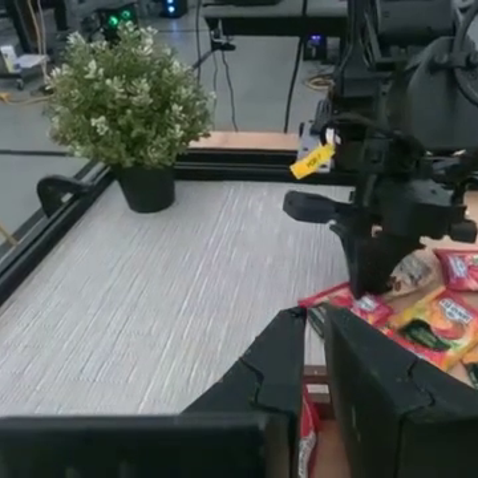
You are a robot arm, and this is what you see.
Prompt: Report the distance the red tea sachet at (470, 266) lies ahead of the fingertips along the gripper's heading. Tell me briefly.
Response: 324 mm from the fingertips.

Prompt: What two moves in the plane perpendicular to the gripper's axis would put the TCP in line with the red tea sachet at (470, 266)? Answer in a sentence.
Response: To center the red tea sachet at (470, 266) on the tool axis, the gripper moves 203 mm to the right and 123 mm down.

